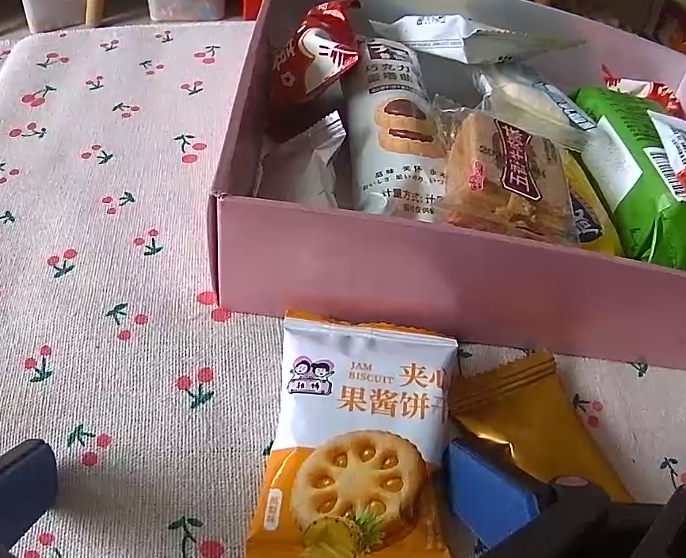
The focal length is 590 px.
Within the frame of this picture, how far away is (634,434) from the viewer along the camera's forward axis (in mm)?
171

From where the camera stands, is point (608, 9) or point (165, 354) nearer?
point (165, 354)

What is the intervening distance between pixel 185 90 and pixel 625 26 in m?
1.333

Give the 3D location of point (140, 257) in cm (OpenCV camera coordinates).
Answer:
(-6.6, -0.7, 18.5)

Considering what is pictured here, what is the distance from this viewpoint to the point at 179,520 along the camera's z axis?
0.131 metres

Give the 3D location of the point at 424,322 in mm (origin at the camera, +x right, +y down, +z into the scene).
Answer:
(24, 13, 174)

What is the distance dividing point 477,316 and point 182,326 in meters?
0.087

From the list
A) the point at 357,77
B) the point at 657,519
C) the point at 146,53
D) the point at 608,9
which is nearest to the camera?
the point at 657,519

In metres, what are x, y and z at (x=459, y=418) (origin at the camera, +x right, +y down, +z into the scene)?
(0.033, 0.038, 0.158)

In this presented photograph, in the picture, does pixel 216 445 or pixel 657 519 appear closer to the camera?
pixel 657 519

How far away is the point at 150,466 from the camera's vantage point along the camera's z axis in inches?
5.47

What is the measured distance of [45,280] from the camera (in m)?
0.174

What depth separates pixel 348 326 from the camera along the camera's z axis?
0.542 feet

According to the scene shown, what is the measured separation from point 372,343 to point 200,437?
5.2 centimetres

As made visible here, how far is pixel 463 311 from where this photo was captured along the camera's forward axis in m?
0.169

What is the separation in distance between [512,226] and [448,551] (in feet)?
0.291

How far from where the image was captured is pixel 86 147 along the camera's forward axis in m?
0.218

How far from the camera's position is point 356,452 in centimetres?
13.7

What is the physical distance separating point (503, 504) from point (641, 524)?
0.100 ft

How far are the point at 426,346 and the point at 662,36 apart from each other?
59.95 inches

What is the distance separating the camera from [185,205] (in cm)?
20.3

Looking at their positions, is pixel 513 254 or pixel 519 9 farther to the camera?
pixel 519 9

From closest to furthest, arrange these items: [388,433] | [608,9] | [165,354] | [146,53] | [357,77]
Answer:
[388,433] < [165,354] < [357,77] < [146,53] < [608,9]
